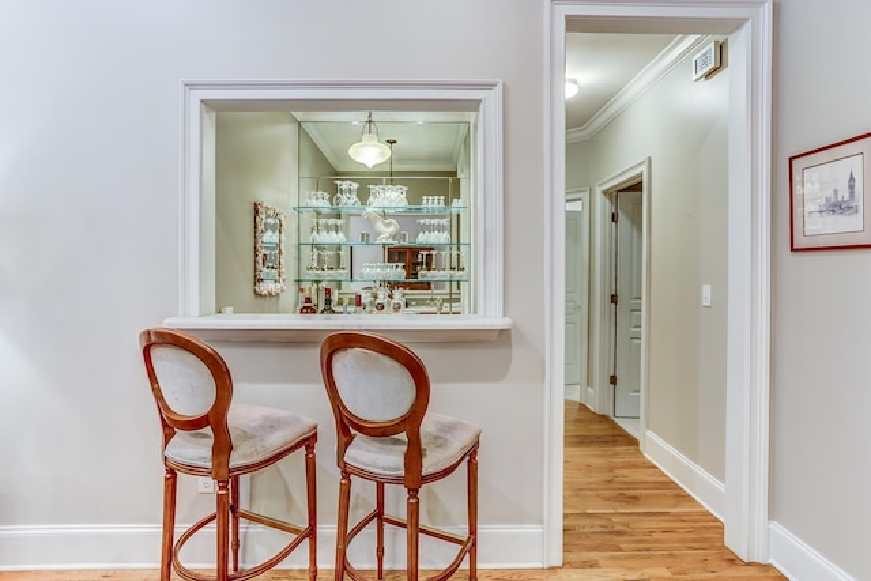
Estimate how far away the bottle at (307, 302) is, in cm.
253.9
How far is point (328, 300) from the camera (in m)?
2.658
